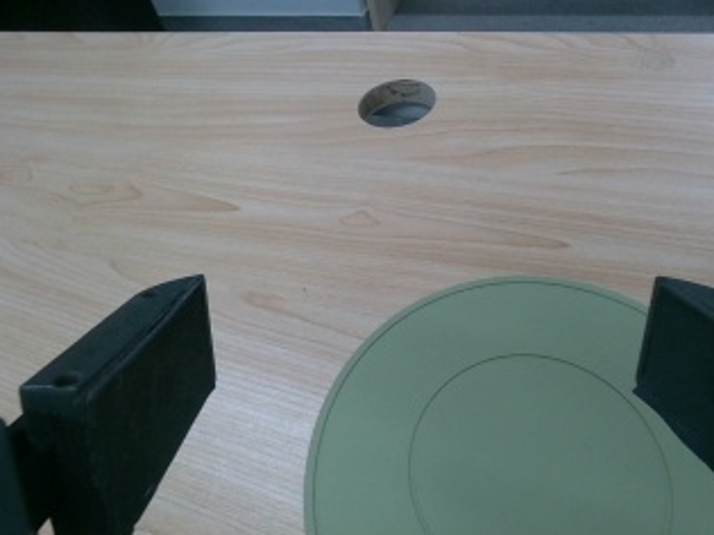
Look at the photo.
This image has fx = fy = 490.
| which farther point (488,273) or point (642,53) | point (642,53) |
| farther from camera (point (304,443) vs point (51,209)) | point (51,209) |
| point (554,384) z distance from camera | 7.0 inches |
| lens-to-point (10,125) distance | 15.7 inches |
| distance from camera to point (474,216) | 9.5 inches |
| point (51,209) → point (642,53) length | 15.0 inches |
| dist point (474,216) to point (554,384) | 3.7 inches |
